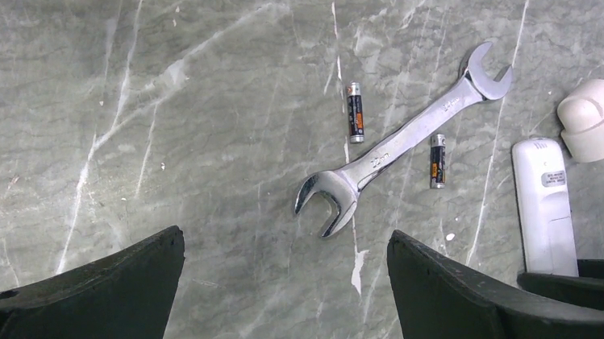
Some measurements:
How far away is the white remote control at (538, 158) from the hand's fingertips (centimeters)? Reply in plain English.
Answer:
I'd put it at 25 cm.
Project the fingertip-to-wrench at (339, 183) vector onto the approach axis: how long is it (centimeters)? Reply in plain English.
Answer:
About 8 cm along the axis.
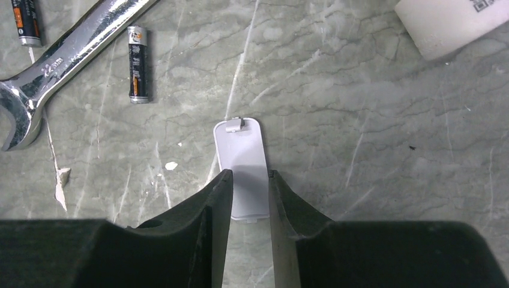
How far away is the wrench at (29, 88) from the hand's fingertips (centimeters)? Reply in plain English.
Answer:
I'd put it at 15 cm.
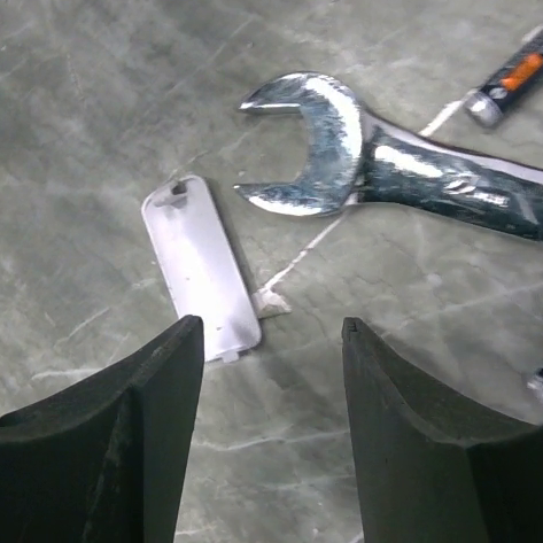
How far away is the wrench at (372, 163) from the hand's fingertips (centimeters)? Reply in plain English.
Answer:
I'd put it at 6 cm.
